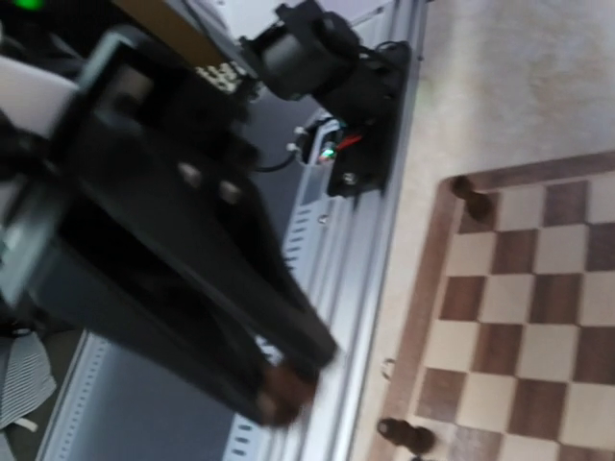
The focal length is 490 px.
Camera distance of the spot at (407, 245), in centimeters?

About 38.3 centimeters.

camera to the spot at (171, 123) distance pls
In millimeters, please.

About 147 millimeters from the camera.

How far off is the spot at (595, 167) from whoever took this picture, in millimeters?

271 millimeters.

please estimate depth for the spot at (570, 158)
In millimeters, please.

It's roughly 286 millimeters from the lens.

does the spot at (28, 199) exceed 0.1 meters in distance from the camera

yep

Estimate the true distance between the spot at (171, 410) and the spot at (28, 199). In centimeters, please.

The distance is about 39.8 centimeters.

